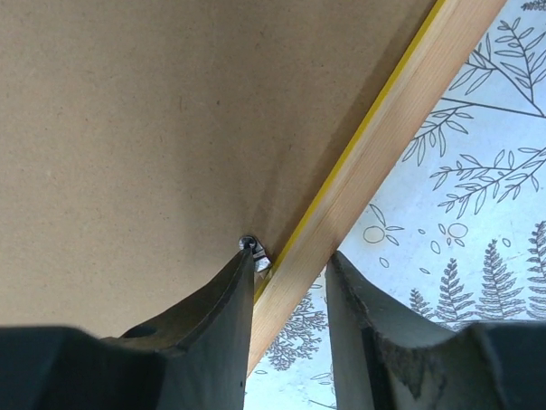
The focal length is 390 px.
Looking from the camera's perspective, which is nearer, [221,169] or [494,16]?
[494,16]

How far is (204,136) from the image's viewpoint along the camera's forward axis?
0.135 m

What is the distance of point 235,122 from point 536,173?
0.113 metres

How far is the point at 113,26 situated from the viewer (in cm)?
12.2

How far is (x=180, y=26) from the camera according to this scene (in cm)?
12.1

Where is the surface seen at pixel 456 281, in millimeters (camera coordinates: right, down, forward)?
(79, 33, 164)

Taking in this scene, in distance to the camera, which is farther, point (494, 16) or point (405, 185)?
point (405, 185)

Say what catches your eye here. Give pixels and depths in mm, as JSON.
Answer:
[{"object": "rail", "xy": [393, 141], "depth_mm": 128}, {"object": "small metal clip", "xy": [256, 252], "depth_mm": 153}]

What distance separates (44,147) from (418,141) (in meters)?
0.132

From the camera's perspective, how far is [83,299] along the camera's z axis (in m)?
0.168

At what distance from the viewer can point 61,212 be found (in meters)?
0.151

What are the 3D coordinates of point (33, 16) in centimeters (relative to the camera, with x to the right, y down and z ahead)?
(-7.3, -5.7, 12.2)

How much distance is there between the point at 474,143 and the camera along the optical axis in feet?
0.452

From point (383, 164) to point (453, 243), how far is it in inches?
2.08

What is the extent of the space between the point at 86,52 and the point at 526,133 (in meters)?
0.152

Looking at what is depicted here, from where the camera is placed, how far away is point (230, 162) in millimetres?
139

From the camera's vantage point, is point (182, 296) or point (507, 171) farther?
point (182, 296)

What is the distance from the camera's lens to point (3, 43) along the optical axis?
0.412 ft
